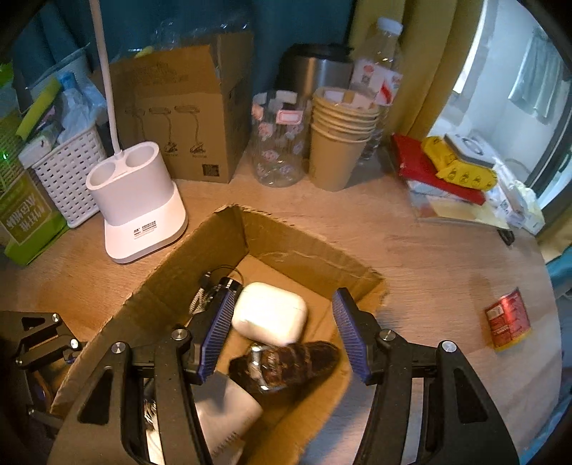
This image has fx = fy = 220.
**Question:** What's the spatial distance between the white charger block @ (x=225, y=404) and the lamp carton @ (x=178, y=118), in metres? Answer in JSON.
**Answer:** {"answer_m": 0.252}

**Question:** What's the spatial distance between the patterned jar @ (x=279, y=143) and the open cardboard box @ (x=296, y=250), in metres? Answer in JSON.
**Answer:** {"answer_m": 0.118}

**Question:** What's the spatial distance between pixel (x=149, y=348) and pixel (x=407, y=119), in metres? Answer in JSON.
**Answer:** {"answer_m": 0.424}

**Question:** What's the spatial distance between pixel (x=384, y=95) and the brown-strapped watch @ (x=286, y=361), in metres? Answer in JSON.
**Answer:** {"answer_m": 0.291}

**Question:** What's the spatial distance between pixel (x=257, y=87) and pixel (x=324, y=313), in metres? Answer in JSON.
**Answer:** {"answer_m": 0.296}

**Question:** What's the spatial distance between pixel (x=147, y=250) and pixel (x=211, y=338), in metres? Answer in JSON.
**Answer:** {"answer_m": 0.160}

